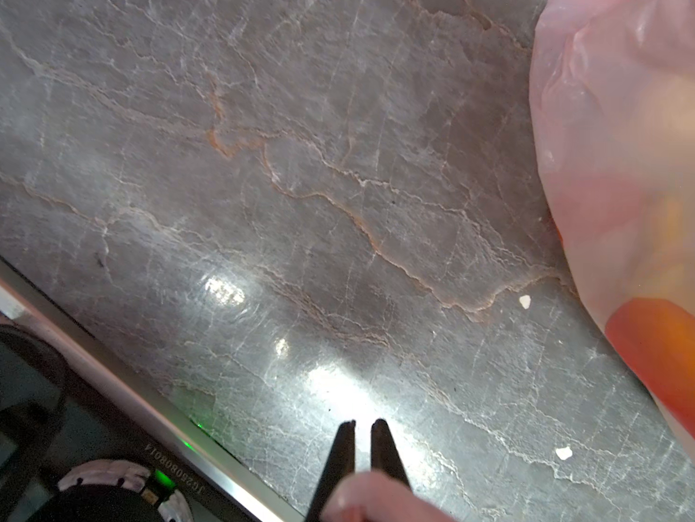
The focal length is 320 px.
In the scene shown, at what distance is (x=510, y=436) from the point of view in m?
0.161

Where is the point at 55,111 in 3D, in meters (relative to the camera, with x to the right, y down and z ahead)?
(-0.126, -0.061, 0.143)

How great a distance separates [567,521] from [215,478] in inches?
7.20

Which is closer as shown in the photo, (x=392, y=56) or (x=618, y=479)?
(x=392, y=56)

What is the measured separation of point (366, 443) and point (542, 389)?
0.307 ft

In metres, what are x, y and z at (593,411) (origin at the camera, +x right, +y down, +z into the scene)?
(0.129, 0.073, 0.160)

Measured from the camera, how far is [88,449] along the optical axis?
0.164m

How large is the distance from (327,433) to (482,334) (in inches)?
3.53

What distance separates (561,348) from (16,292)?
26.0cm

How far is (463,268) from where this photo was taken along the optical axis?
0.499ft

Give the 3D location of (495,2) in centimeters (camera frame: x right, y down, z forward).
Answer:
(6.8, -11.0, 14.0)

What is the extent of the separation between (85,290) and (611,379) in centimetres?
26.0

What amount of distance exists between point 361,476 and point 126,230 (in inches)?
5.54

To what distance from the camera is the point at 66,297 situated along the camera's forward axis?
0.497 ft

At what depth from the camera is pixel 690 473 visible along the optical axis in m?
0.164

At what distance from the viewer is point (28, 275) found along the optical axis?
0.150m

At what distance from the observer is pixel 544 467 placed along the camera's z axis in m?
0.163

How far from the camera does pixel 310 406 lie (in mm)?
158

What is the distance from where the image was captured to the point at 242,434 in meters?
0.159
